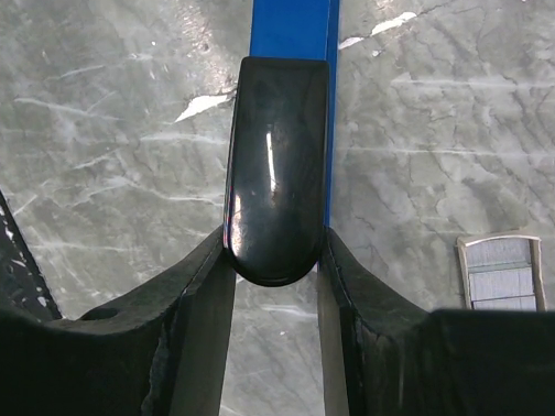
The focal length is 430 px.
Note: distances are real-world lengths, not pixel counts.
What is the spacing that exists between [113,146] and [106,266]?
6.0cm

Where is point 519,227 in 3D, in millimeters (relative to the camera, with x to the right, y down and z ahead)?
(103, 8, 182)

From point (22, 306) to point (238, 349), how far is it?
11.6 centimetres

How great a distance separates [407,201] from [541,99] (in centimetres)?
6.7

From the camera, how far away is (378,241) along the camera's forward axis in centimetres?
19.3

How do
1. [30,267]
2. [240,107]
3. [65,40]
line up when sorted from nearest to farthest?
[240,107] < [65,40] < [30,267]

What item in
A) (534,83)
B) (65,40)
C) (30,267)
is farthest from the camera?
(30,267)

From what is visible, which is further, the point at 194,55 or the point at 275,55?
the point at 194,55

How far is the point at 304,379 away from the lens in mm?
215

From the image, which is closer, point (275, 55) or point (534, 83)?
point (275, 55)

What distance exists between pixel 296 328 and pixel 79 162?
0.131m

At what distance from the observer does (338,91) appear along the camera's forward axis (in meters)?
0.181

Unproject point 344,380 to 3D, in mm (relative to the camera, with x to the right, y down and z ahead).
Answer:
(10, 27, 69)

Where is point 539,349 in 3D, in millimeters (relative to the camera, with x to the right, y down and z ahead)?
(20, 11, 33)

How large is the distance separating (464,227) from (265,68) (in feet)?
0.361

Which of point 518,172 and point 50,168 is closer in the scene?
point 518,172

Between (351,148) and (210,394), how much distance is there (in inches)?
4.62

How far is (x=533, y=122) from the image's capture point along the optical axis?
0.171 m

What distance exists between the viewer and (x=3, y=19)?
0.654ft

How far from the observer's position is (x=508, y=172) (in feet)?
0.581

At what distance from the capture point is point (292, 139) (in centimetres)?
13.9

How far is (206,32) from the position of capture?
0.607 feet

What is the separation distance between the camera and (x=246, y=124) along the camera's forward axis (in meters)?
0.140
